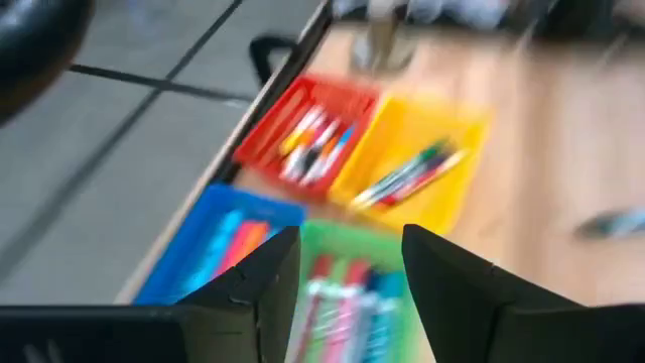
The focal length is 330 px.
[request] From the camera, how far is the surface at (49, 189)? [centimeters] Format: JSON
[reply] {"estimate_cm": 158.6}
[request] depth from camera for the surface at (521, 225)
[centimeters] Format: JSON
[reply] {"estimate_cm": 33.0}
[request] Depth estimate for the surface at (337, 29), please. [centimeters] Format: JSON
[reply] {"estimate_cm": 57.0}
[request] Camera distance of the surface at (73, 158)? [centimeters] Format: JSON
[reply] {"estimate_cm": 169.0}
